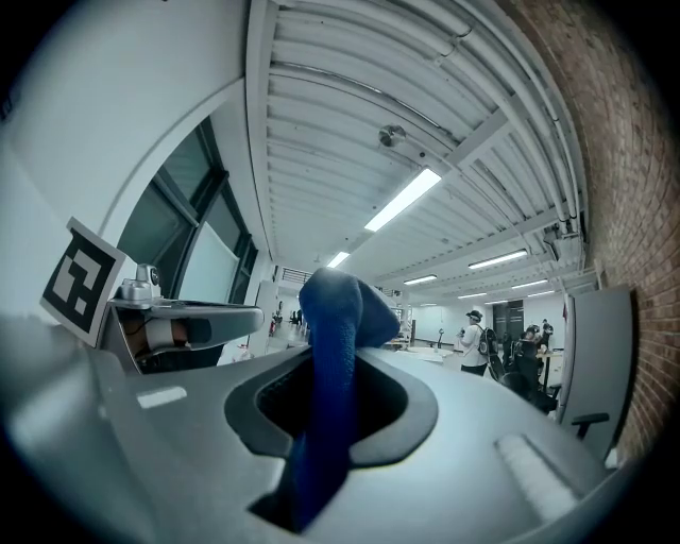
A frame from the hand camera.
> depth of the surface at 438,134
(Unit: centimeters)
approximately 104.6 cm
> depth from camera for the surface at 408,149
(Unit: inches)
approximately 50.1 in
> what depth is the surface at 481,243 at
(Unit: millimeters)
approximately 2372 mm
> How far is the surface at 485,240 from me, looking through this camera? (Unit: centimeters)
approximately 230.9 cm
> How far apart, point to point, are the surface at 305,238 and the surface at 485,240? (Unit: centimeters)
approximately 364.1 cm
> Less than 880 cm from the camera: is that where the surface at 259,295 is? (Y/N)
Y
